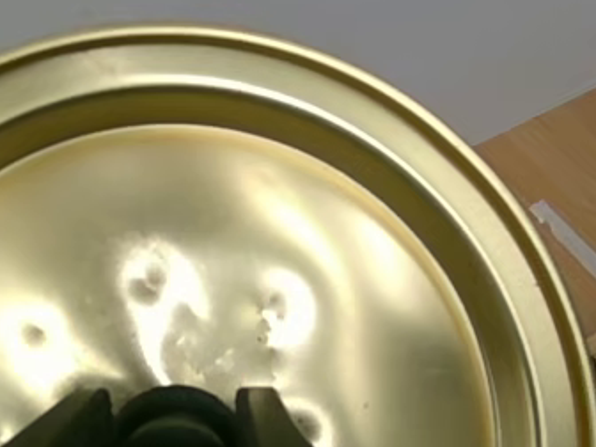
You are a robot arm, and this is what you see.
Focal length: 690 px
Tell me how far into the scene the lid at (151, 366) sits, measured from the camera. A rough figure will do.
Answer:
15 cm
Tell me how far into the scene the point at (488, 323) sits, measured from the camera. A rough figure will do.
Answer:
15 cm
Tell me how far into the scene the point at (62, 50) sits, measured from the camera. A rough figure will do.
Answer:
15 cm
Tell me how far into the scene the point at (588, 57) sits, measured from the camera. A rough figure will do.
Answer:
46 cm
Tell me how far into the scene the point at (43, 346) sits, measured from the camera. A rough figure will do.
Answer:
15 cm
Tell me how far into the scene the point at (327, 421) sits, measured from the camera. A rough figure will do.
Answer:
15 cm
